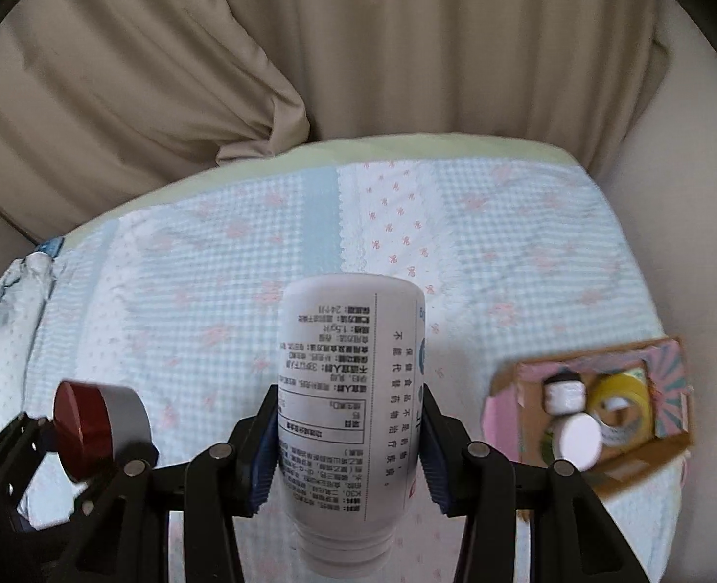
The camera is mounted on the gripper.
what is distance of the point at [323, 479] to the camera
0.069 m
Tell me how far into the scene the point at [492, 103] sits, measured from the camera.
0.593 m
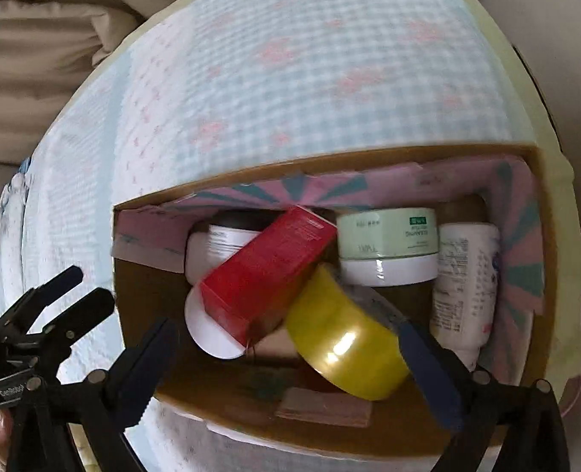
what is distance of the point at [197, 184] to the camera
0.158 m
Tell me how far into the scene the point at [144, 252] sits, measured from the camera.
0.224 m
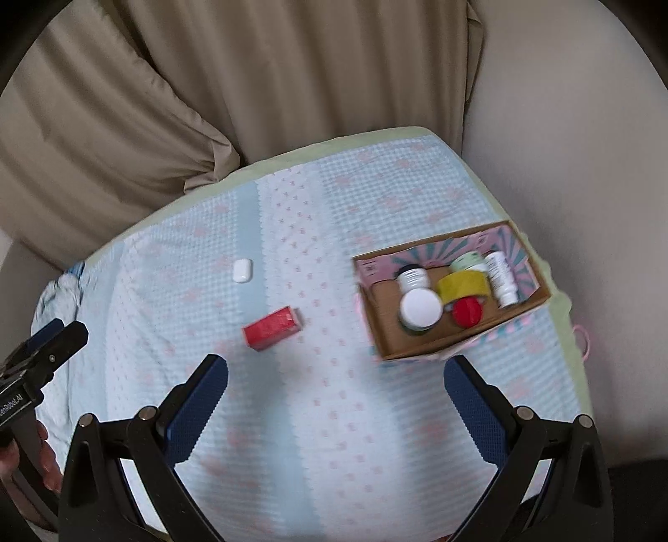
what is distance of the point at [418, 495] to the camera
0.300 m
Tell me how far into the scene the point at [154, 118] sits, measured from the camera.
0.504 m
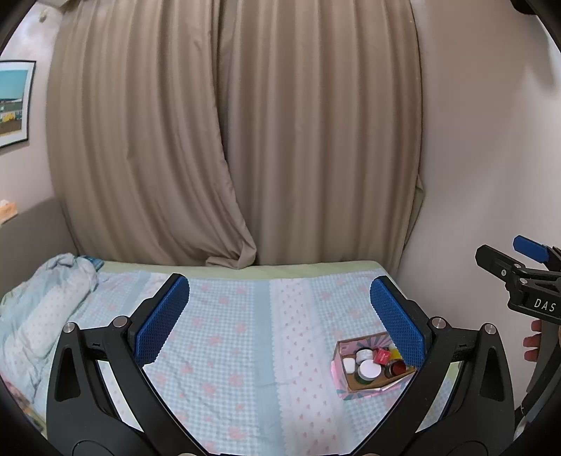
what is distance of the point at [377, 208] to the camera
1.047 m
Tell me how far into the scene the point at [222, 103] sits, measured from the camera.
0.826 m
